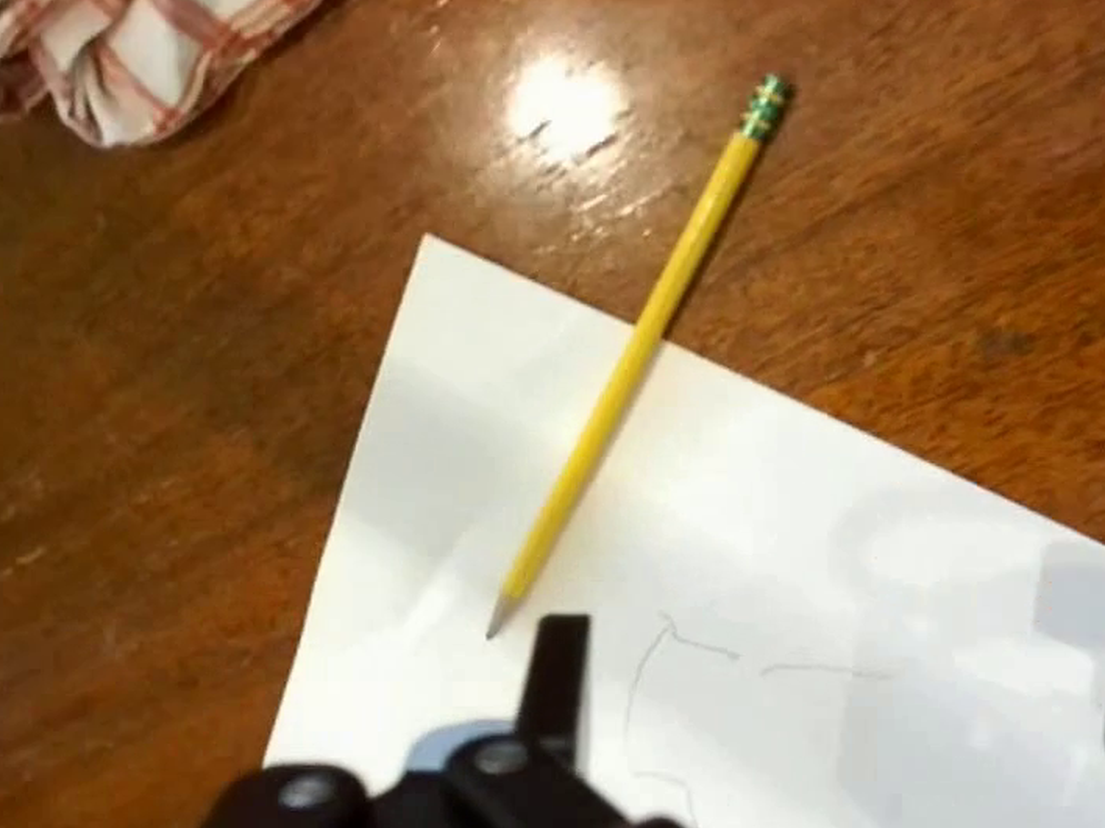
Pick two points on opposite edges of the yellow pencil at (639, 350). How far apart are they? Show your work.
Real span ≈ 17.1 cm
Opposite edges: (492, 636), (779, 79)
Apparent span = √((779 − 492)² + (636 − 79)²) = 627 px
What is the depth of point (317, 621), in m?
0.36
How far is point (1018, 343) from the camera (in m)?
0.28
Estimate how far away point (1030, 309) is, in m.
0.28
